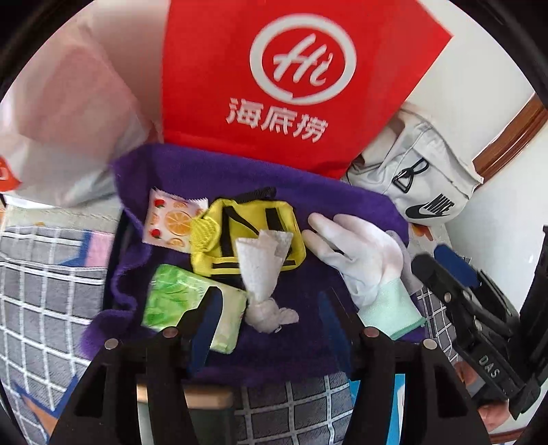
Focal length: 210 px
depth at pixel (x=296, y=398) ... 16 cm
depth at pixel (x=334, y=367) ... 15 cm
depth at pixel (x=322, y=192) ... 25 cm
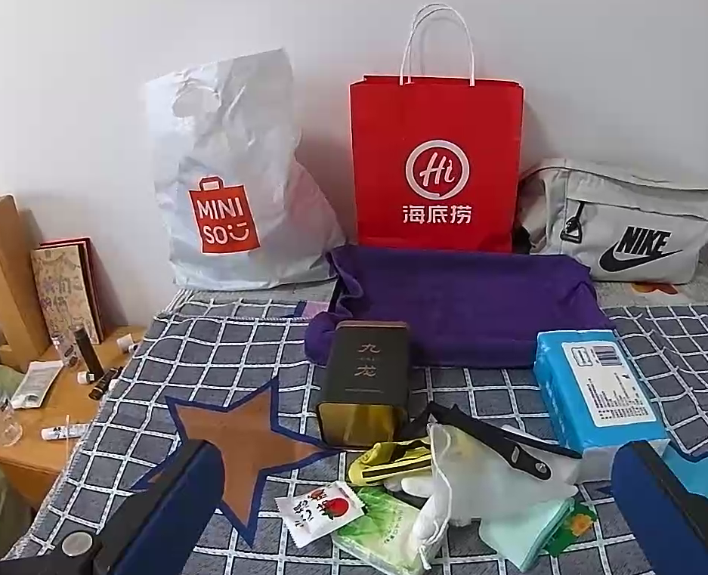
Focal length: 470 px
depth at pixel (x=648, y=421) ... 33 cm
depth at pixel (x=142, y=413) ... 45 cm
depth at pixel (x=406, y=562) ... 28 cm
